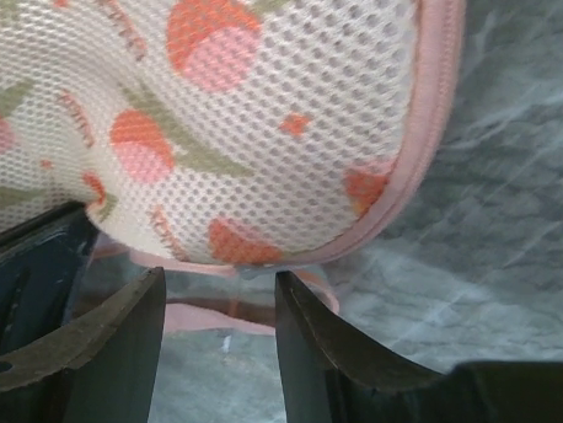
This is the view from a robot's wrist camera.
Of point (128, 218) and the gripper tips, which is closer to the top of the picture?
point (128, 218)
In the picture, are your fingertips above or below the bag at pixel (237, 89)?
below
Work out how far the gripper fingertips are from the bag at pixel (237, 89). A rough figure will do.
6 centimetres
